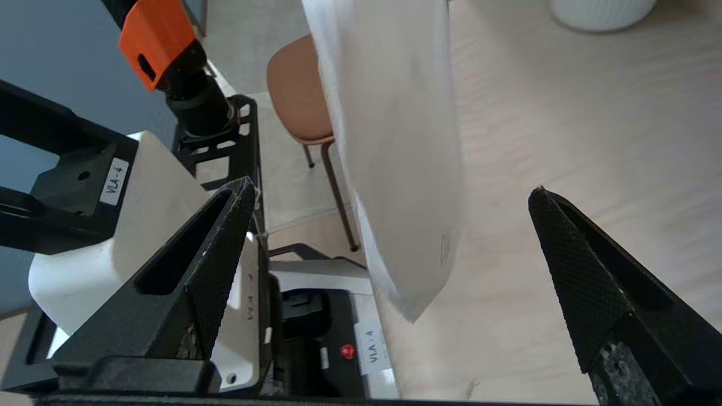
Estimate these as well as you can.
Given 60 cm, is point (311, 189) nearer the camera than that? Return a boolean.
False

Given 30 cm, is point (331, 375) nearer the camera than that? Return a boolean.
False

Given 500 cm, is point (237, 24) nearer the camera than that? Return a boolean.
True

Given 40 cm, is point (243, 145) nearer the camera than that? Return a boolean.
False

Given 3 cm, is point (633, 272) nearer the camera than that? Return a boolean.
False

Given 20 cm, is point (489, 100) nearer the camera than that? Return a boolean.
False

